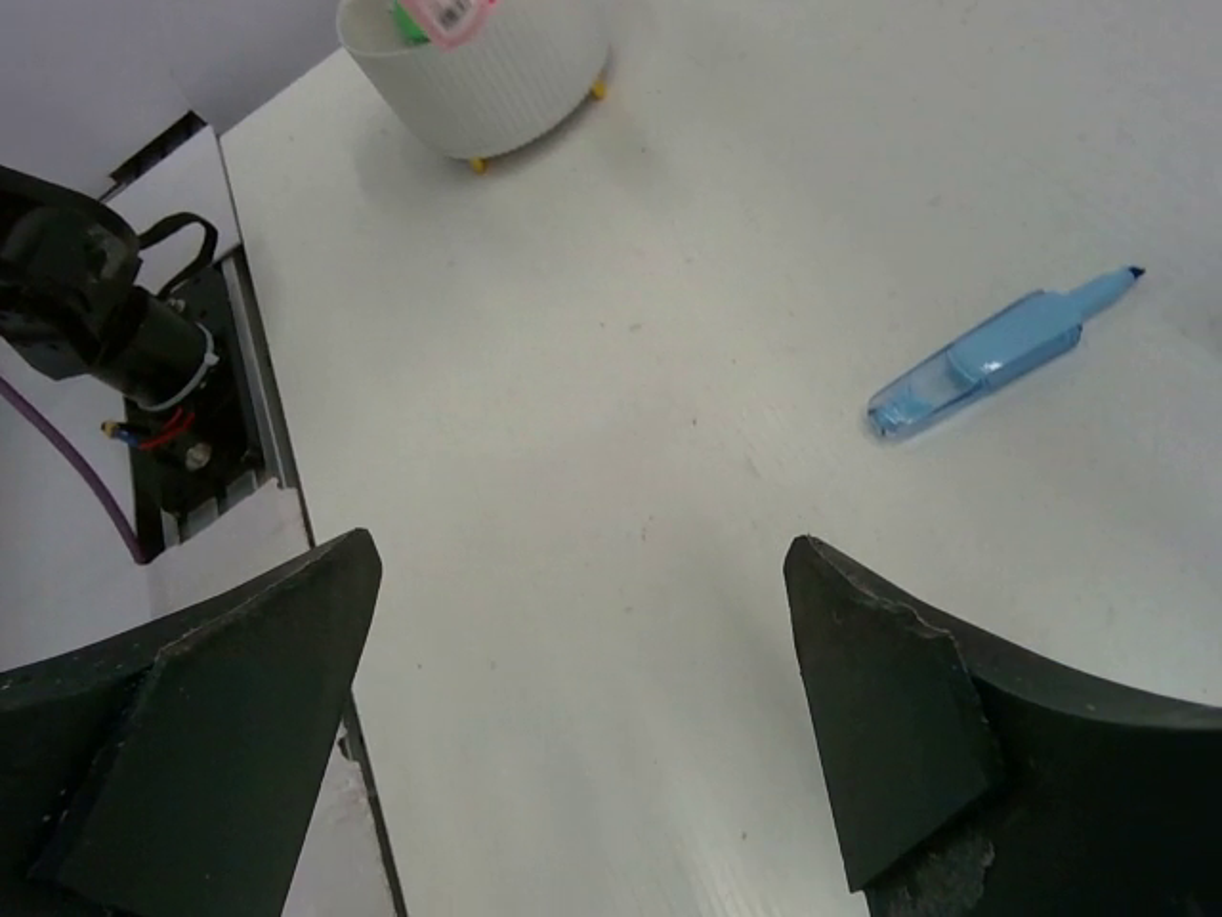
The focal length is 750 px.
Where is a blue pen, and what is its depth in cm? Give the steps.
Location: (1037, 329)
Edge pixels: (870, 421), (1142, 270)
Apparent size = sqrt((1142 - 870)^2 + (421 - 270)^2) = 311 px
Physical size: about 11.8 cm
Depth = focal length * physical size / apparent size = 750 * 11.8 / 311 = 28.5 cm
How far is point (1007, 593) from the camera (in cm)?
26.1
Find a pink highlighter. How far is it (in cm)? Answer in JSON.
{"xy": [447, 33], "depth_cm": 38.3}
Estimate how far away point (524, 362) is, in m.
0.395
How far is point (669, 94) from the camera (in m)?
0.444
